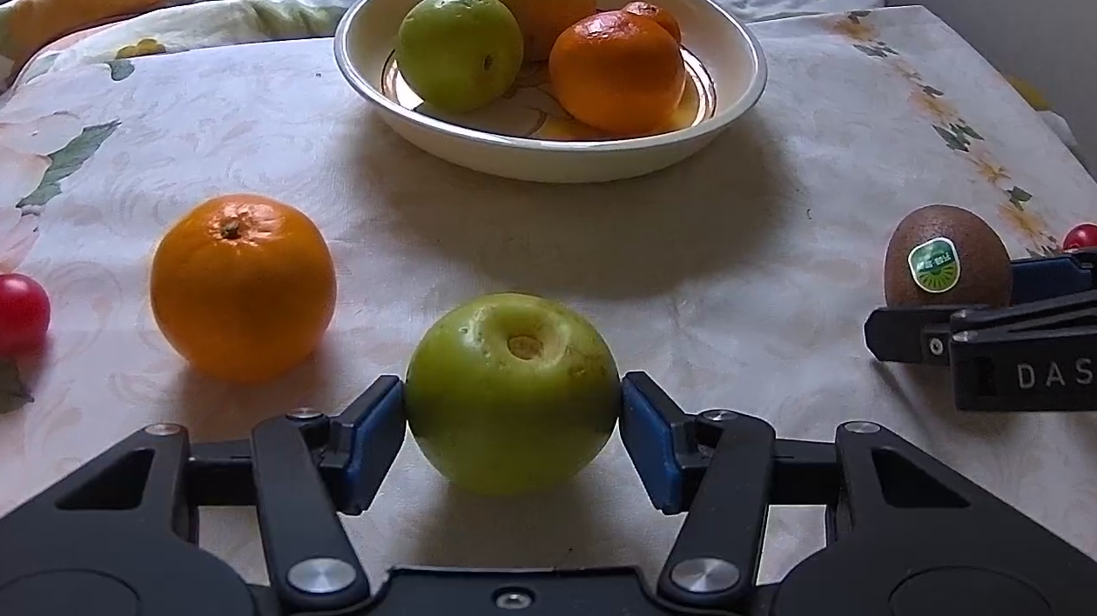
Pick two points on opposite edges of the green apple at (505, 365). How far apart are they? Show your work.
Physical span: about 4.3 cm
Edge pixels: (491, 296), (532, 490)
Span in the image = sqrt((532 - 491)^2 + (490 - 296)^2) = 198 px
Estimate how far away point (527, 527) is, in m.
0.15
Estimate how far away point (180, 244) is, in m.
0.16
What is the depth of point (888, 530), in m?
0.06
